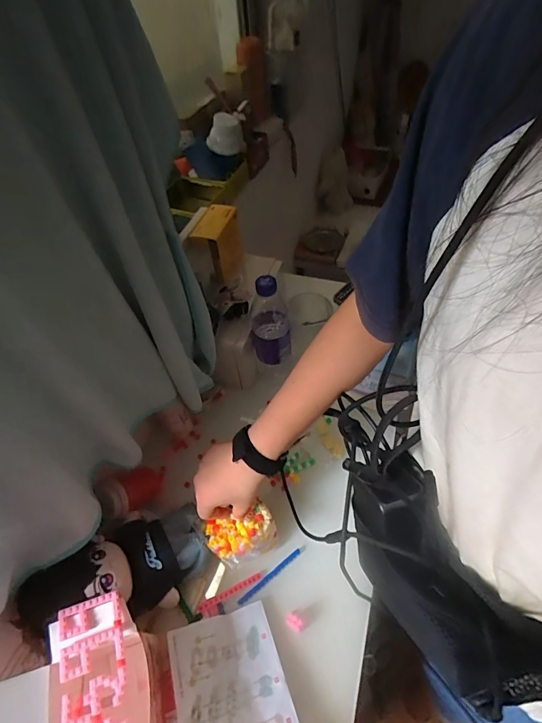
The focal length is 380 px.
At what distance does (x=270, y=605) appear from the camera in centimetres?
49.9

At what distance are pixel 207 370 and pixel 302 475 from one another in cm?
24.6

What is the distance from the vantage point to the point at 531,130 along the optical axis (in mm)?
171

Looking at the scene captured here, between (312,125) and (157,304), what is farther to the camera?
(312,125)

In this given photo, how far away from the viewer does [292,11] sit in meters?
0.982

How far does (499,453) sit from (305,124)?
1.251 m

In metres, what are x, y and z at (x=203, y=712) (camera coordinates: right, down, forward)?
(-0.071, 0.366, 0.394)

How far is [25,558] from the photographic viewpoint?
39.0 cm

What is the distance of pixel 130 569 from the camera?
464 mm

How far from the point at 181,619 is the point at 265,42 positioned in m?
1.212

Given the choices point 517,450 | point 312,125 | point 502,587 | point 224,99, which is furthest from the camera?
point 312,125

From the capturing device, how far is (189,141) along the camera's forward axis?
2.434 feet

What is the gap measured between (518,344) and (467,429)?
0.215 ft

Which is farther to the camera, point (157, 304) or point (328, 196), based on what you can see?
point (328, 196)

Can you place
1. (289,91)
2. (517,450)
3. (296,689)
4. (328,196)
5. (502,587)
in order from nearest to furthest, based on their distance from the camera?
1. (517,450)
2. (502,587)
3. (296,689)
4. (289,91)
5. (328,196)

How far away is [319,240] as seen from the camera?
1500 mm

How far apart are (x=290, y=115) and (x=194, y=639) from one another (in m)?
1.180

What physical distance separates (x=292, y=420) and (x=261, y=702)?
0.311 m

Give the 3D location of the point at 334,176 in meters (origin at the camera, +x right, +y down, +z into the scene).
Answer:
(0.258, -0.746, 1.528)

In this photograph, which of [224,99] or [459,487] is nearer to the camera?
[459,487]

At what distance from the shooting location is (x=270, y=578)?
1.662 feet

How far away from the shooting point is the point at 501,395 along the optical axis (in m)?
0.203

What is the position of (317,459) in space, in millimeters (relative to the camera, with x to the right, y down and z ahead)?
(74, 158, 608)
